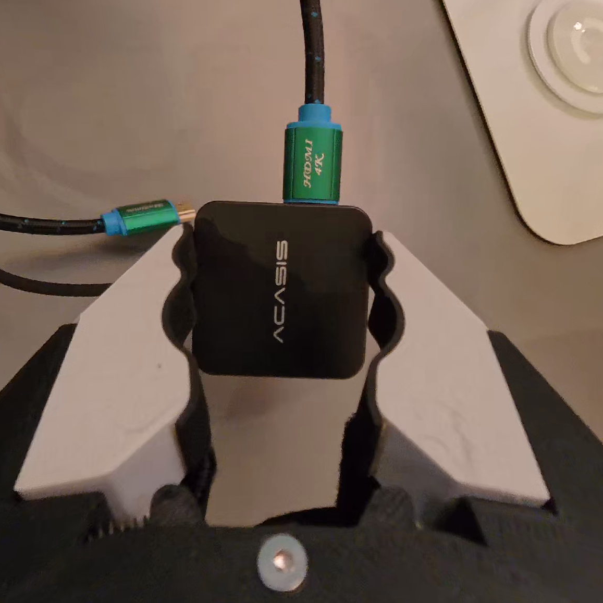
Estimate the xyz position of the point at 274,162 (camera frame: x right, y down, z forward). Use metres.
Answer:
(-0.016, -0.077, 0.223)

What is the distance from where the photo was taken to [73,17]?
0.205 metres

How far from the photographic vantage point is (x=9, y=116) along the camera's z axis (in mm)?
195

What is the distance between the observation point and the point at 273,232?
138 mm

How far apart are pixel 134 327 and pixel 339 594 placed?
0.063 meters

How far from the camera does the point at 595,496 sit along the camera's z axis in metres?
0.065

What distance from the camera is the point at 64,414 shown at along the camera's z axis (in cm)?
7.1

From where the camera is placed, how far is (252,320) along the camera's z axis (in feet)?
0.471

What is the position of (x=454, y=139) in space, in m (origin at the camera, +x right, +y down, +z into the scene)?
(0.089, -0.097, 0.247)

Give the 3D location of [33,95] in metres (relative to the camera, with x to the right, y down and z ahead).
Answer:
(-0.137, -0.105, 0.198)

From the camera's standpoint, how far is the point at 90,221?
0.582 feet

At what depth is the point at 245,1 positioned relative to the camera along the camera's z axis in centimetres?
22.6

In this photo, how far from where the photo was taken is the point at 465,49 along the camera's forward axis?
0.248 m

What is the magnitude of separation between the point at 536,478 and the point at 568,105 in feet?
0.906
